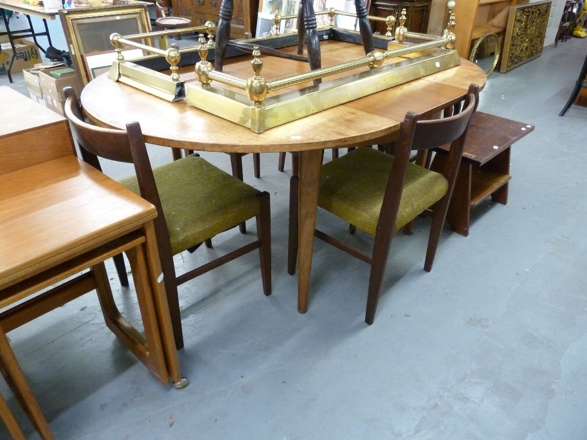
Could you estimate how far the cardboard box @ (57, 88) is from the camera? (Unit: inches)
It's roughly 145.1 in from the lens.
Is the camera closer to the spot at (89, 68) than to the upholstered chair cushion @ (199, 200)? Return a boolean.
False
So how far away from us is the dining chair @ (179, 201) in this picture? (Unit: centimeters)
The depth is 192.9 cm.
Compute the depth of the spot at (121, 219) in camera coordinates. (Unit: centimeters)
Looks like 147.9 cm.
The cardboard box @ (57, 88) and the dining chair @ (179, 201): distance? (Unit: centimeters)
Close to 220.8 cm.
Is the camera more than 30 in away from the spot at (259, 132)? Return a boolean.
True
